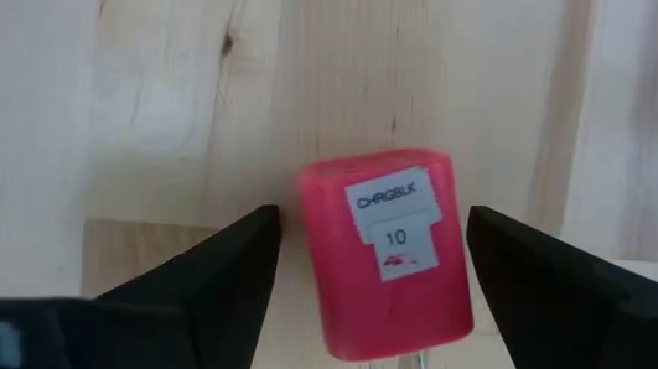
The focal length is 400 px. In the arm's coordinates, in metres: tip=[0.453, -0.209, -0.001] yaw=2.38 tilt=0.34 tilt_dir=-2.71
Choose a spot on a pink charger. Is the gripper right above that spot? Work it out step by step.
Pink charger: at (381, 218)
Going straight down, the gripper lands at: (375, 224)
Gap right in the image ≈ -0.007 m
Gap up in the image ≈ 0.009 m
Image right, in the arm's axes = (cos(yaw), sin(yaw)) = (cos(2.38), sin(2.38)) = (-0.724, 0.690)
Image up, in the arm's axes = (-sin(yaw), cos(yaw)) = (-0.690, -0.724)
Move = gap right · image right + gap up · image up = -0.007 · (-0.724, 0.690) + 0.009 · (-0.690, -0.724) = (-0.001, -0.011) m
Target = tip + move = (0.453, -0.209) + (-0.001, -0.011) = (0.452, -0.220) m
Length of the move = √((-0.001)² + (-0.011)²) = 0.011 m
Lined up (within 0.02 m)? 0.011 < 0.02, so yes
